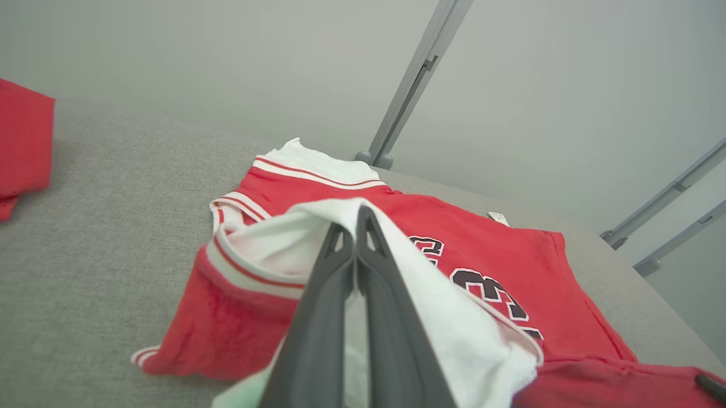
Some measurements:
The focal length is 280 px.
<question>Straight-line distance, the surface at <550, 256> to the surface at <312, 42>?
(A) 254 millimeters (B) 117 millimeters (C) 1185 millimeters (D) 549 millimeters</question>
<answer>(D) 549 millimeters</answer>
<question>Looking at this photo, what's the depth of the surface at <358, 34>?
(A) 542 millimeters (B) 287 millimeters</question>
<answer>(A) 542 millimeters</answer>
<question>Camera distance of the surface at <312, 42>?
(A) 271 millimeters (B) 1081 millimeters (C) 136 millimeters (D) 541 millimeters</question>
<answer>(D) 541 millimeters</answer>
